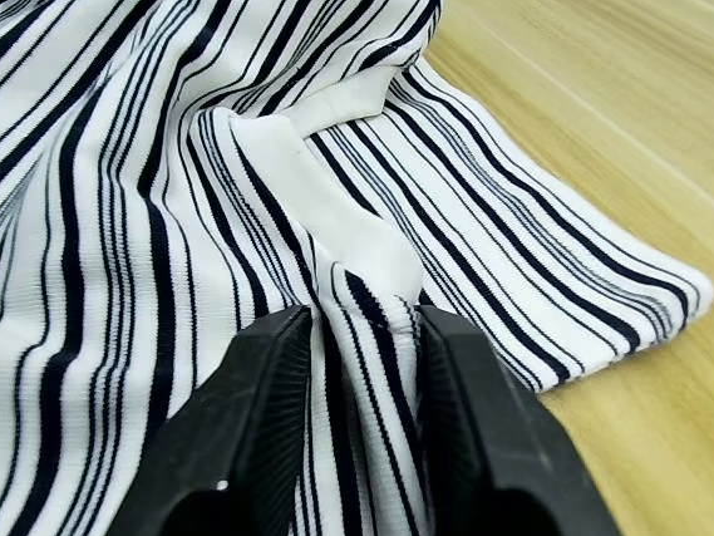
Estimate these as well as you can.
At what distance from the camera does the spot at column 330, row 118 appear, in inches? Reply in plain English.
Estimated at 6.4 in.
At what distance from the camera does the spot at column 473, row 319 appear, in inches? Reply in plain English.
Estimated at 4.3 in.
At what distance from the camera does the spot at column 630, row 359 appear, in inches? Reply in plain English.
Estimated at 3.9 in.
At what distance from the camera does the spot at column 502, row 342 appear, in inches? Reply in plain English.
Estimated at 4.0 in.
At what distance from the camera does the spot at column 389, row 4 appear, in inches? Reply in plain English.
Estimated at 6.2 in.
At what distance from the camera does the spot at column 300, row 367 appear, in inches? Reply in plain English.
Estimated at 3.1 in.
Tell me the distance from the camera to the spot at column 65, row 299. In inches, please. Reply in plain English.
Close to 3.5 in.
